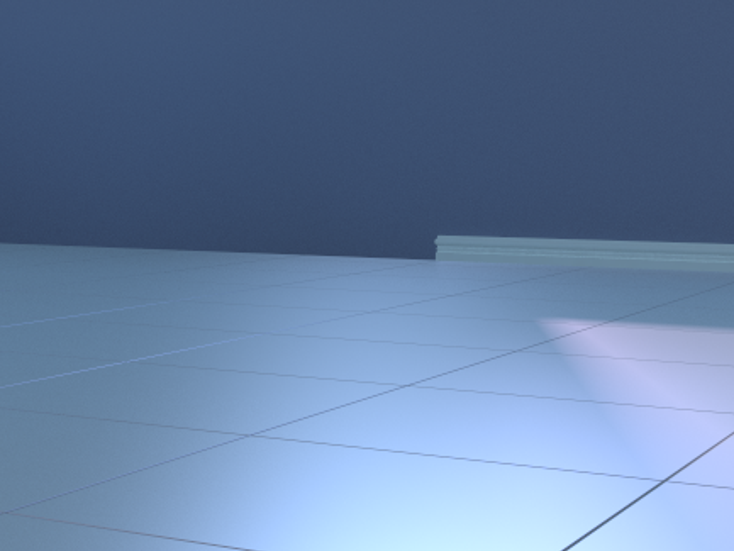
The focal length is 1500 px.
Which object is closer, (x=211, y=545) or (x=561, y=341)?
(x=211, y=545)

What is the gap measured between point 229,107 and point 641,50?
113 centimetres

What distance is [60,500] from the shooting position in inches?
45.1

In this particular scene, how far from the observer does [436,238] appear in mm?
3798

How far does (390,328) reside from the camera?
231 centimetres

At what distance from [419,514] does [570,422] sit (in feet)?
1.38

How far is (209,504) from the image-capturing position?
3.75 ft

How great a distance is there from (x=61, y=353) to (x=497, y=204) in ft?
6.24

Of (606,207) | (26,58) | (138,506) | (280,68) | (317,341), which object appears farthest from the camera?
(26,58)

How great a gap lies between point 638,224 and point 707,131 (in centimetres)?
27

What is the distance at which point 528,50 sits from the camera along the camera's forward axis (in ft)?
12.0

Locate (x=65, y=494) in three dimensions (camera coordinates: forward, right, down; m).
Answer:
(1.17, -0.23, 0.17)

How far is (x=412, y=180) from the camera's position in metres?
3.81

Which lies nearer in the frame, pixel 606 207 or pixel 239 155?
pixel 606 207

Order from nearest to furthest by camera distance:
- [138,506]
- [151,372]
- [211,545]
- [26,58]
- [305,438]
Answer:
[211,545] → [138,506] → [305,438] → [151,372] → [26,58]

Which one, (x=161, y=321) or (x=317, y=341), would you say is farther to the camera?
(x=161, y=321)

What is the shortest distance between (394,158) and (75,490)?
2705 millimetres

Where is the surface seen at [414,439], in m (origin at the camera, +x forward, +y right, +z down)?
(1.41, 0.04, 0.15)

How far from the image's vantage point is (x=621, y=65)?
356cm

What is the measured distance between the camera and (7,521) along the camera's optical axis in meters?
1.08

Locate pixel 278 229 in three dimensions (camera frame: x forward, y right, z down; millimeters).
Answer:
(3995, -235, -122)

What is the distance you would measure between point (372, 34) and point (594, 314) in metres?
1.51

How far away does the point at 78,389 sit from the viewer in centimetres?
168
